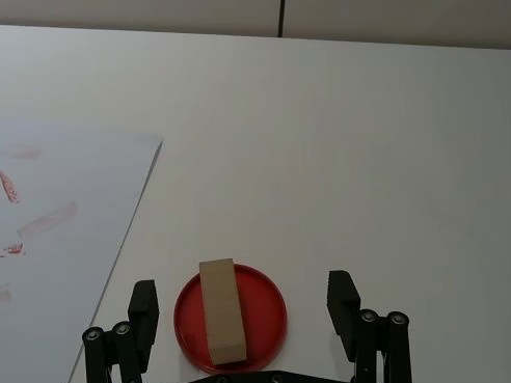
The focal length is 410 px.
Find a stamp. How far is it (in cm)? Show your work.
Location: (223, 310)
Edge pixels: (215, 261), (229, 362)
Span in pixels = √((229 - 215)² + (362 - 261)²) = 102 px
Physical span ≈ 5.0 cm
Depth = focal length · physical span / span in pixels = 410 · 5.0 / 102 = 20.1 cm
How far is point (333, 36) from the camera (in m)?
0.404
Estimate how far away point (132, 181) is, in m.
0.300
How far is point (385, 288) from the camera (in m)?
0.249
